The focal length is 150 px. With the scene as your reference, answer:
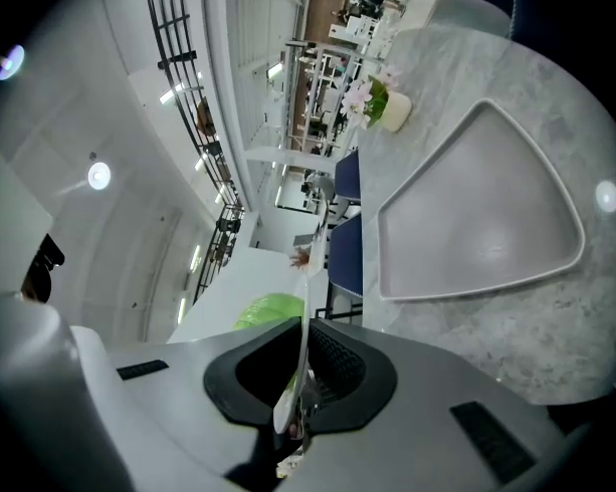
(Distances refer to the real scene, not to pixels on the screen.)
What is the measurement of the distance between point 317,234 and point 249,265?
1900 millimetres

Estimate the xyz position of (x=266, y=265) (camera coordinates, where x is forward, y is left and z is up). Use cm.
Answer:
(288.1, 80.7, -38.6)

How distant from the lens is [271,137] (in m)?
3.33

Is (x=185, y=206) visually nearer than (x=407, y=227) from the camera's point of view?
No

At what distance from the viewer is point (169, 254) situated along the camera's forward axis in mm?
4095

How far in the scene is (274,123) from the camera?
6.983 ft

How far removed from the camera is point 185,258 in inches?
195.62

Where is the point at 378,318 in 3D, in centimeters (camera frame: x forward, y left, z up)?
(37.0, -19.3, -19.8)

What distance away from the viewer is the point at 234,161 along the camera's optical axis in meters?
2.85

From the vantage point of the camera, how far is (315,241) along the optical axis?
1486 mm

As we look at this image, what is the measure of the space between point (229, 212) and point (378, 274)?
17.954ft

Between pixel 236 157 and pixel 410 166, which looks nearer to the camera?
pixel 410 166

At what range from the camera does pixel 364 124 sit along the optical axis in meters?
0.36

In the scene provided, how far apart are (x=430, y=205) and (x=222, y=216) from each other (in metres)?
5.63

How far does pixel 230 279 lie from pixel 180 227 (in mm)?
3961

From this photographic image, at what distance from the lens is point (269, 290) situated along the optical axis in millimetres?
2654

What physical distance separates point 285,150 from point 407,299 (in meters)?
3.31

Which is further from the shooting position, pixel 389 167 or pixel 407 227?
pixel 389 167

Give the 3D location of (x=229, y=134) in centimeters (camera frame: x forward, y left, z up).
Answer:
(226.5, 146.8, 213.0)

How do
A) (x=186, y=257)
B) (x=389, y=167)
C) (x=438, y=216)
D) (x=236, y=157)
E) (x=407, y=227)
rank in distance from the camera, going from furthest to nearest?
(x=186, y=257)
(x=236, y=157)
(x=389, y=167)
(x=407, y=227)
(x=438, y=216)

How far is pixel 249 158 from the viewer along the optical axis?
283.4 centimetres

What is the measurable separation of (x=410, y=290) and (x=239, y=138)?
132.72 inches

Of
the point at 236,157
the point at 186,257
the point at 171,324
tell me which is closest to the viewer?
the point at 236,157
